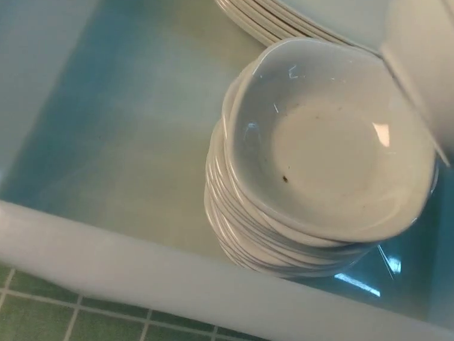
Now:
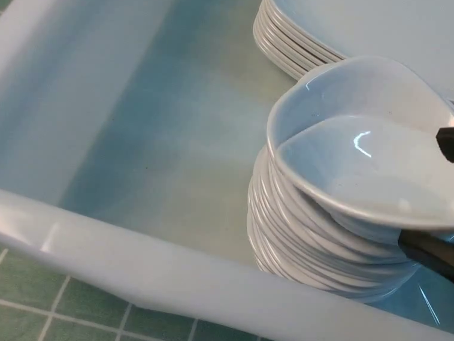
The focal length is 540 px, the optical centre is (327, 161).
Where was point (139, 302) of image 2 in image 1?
[89, 294]
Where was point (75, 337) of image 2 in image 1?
[31, 314]
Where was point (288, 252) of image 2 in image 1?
[247, 231]
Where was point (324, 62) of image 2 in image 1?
[286, 24]
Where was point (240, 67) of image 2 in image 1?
[198, 25]
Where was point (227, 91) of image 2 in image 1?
[184, 52]
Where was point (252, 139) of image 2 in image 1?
[212, 103]
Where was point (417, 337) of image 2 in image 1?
[373, 322]
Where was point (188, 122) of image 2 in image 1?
[143, 86]
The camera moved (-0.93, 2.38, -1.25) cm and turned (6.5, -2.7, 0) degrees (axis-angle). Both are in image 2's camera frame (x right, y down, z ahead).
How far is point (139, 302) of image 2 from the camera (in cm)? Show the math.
Same point in image 1: (89, 294)
Lens distortion: small
With the camera's turn undone = (89, 294) rotated by (-6.5, 2.7, 0) degrees = (111, 358)
Shift in y = 358 - 302 = 56 px
Pixels from centre = 358 - 161 = 197 px
Depth = (focal length · move down - pixels from centre · move ahead) / shift = (540 · 2.38 - 197 · (-1.25)) / 56 = (1285.2 - (-246.25)) / 56 = 1531.45 / 56 = 27.3 cm
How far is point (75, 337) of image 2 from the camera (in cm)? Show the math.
Same point in image 1: (31, 314)
Lens distortion: small
With the camera's turn undone = (31, 314) rotated by (-6.5, 2.7, 0) degrees = (53, 378)
Shift in y = 378 - 337 = 41 px
Pixels from centre = 378 - 161 = 217 px
Depth = (focal length · move down - pixels from centre · move ahead) / shift = (540 · 2.38 - 217 · (-1.25)) / 41 = (1285.2 - (-271.25)) / 41 = 1556.45 / 41 = 38.0 cm
